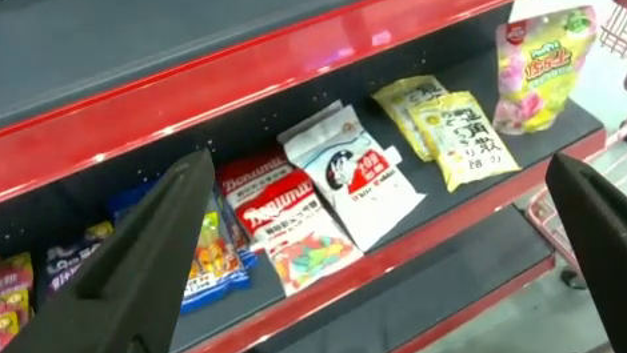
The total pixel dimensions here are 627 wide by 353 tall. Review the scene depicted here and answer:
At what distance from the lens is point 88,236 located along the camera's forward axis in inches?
28.23

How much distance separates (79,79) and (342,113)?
1.621 feet

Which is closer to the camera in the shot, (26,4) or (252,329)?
(26,4)

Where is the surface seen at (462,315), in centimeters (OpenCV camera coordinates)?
(35.3, 33.0, 100.0)

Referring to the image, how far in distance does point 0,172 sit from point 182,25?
15.1cm

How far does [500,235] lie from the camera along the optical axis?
108.3cm

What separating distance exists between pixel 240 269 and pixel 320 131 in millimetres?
261

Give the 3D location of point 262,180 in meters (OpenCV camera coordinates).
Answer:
(-0.082, 0.008, 0.733)

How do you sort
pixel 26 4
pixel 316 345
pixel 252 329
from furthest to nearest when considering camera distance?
pixel 316 345 > pixel 252 329 > pixel 26 4

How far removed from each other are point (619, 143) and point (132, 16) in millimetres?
1443

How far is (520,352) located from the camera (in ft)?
3.299

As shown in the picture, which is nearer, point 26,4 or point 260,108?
point 26,4

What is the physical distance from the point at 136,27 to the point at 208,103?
0.278 feet

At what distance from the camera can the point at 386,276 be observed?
41.24 inches

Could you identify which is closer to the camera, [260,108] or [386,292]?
[260,108]

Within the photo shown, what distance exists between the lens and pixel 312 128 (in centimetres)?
73.5

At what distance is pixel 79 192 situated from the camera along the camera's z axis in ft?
2.340

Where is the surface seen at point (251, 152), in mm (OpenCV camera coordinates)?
(-109, -41, 803)

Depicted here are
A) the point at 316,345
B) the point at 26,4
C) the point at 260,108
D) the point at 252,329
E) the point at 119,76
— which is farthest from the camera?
the point at 316,345

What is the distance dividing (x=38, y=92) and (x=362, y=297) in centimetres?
85.8

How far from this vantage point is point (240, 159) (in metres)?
0.796

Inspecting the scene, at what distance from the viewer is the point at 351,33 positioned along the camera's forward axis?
330 mm

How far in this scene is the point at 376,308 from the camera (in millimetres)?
1009
